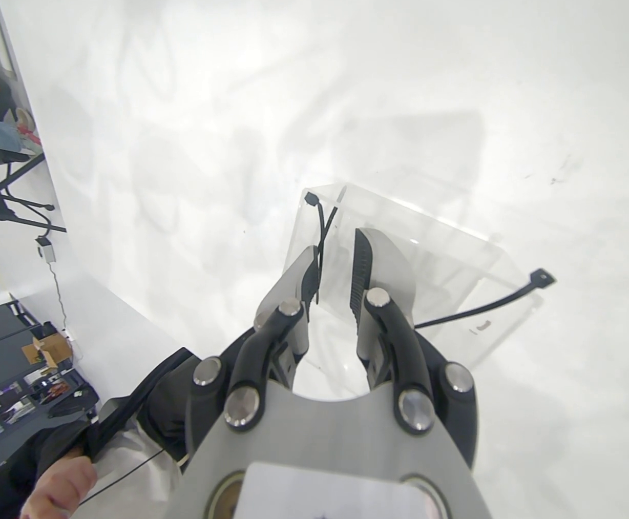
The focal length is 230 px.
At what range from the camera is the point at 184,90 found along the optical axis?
156 mm

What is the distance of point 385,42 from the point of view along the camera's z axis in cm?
9.4

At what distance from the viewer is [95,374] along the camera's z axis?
3.613m

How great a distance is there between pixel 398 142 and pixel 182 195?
0.176 meters

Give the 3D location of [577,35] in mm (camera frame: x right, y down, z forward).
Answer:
(92, -79, 67)

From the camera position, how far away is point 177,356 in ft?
2.709

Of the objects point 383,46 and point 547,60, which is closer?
point 547,60

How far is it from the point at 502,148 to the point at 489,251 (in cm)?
4.7

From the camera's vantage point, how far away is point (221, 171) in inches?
6.58

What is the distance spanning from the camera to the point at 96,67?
18.9cm

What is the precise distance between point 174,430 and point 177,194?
0.771 metres

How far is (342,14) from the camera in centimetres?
9.8

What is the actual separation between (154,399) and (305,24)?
2.970 ft

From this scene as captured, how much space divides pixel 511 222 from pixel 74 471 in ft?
2.824

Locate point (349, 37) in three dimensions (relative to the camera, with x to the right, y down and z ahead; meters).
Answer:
(0.017, -0.105, 0.099)

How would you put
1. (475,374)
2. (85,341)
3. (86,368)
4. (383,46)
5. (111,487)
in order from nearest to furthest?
(383,46)
(475,374)
(111,487)
(85,341)
(86,368)

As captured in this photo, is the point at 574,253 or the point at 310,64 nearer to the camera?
the point at 574,253

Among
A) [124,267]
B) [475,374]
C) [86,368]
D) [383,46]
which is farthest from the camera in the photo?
[86,368]

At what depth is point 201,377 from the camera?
0.240ft

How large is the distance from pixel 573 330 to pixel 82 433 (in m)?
0.935

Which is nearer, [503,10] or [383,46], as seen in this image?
[503,10]

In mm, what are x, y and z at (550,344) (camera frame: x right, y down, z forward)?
(116, 41, 106)

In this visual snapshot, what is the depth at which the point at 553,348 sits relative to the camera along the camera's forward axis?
0.106m
